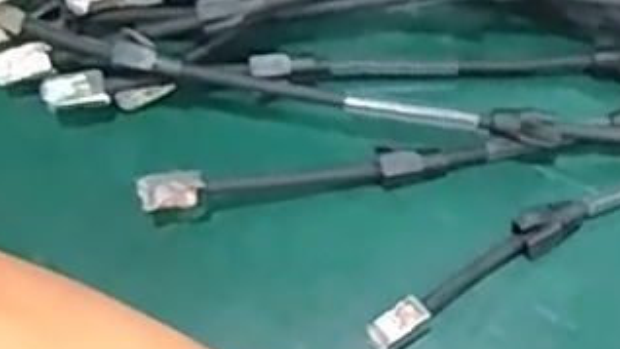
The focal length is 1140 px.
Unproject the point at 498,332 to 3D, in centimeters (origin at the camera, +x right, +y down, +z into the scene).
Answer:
(7.2, 6.1, 43.1)

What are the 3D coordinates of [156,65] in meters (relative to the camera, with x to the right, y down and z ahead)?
(-0.057, -0.041, 0.450)

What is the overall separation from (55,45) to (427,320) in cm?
18.0

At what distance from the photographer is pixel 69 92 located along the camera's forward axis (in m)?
0.46

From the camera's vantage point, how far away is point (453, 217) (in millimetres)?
439

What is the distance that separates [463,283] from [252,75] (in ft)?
0.39

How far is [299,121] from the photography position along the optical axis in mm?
469

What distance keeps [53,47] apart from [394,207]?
146 millimetres

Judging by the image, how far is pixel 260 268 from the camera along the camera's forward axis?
0.45 m

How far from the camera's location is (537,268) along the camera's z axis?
17.15 inches

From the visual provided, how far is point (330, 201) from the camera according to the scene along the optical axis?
17.59 inches

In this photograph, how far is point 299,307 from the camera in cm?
43.8

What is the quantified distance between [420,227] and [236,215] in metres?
0.07

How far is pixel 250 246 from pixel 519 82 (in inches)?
5.15

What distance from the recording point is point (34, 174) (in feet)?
1.57

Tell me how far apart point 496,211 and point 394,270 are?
0.151 feet

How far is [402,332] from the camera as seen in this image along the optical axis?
42.0 cm

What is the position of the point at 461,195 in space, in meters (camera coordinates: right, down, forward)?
(0.059, 0.008, 0.442)
